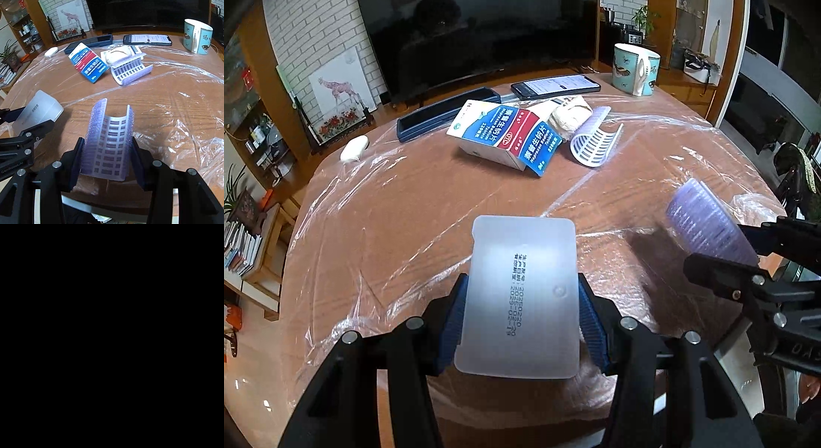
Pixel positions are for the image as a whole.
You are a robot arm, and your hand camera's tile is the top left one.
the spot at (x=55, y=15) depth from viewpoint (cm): 121.5
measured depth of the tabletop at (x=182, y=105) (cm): 17.7
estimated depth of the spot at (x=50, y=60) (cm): 36.0
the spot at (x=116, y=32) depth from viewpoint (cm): 113.6
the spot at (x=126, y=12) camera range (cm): 89.0
